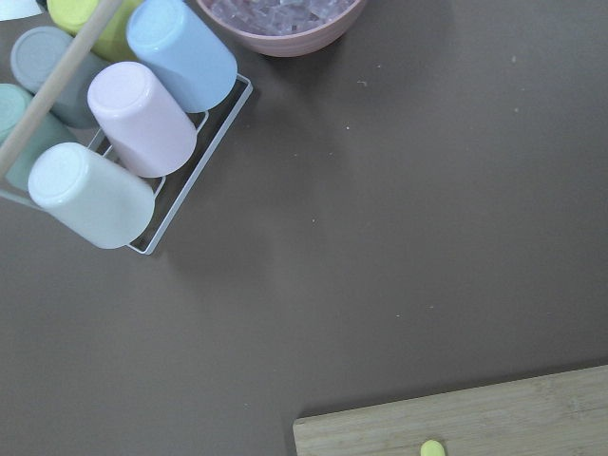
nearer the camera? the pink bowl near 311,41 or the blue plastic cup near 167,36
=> the blue plastic cup
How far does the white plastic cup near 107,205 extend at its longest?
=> around 105 mm
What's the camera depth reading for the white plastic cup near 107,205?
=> around 371 mm
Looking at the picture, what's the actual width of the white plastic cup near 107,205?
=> around 64 mm
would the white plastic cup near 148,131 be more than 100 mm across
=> no
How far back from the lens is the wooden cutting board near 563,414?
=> around 414 mm
